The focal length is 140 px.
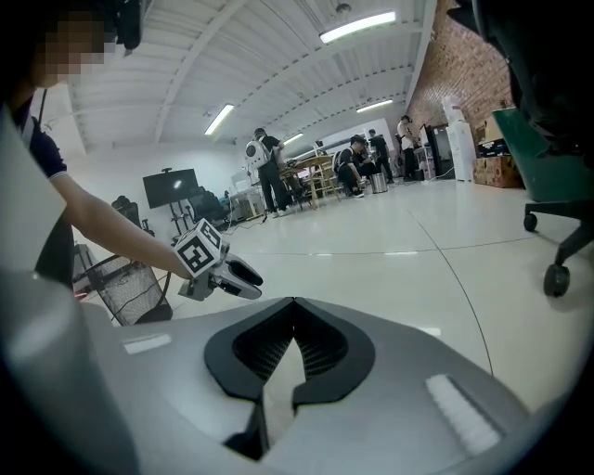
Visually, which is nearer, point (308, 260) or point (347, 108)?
point (308, 260)

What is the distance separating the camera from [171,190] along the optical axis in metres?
2.39

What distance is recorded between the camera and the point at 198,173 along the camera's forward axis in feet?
10.61

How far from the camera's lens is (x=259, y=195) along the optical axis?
13.914ft

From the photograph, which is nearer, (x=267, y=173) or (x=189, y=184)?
(x=267, y=173)

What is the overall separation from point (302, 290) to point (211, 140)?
5093mm

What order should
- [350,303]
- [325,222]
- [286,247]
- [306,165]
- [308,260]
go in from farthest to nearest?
1. [306,165]
2. [325,222]
3. [286,247]
4. [308,260]
5. [350,303]

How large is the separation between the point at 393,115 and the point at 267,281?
255.26 inches

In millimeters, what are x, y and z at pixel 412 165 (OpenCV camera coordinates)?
(2877, -1661, 2687)

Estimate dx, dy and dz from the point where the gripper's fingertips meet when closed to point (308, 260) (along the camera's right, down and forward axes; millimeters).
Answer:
(55, 57, 439)

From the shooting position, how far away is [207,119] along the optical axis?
101.04 inches

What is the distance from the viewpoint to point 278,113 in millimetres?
3446

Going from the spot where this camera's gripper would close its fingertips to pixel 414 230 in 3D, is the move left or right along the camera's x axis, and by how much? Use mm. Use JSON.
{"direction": "right", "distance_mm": 518}

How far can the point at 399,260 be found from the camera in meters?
0.36

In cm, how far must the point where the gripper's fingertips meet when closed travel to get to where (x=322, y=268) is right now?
37.1

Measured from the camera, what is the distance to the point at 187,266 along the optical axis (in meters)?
0.21

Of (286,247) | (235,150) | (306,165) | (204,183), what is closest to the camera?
(286,247)

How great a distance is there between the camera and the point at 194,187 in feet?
8.72

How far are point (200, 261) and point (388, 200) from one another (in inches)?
60.44

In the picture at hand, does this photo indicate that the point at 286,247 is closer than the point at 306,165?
Yes

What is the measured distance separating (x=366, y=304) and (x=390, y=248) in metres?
0.28

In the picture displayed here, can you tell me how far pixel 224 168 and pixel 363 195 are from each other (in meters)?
4.08

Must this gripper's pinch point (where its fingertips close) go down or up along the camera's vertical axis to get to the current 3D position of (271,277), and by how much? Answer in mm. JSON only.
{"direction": "down", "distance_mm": 112}

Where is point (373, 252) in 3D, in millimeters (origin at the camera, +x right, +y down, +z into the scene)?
(271, 71, 454)

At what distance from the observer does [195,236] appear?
0.693 ft

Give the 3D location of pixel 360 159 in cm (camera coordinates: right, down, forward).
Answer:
(119.2, -136.6, 229.9)

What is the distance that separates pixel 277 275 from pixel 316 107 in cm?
500.3
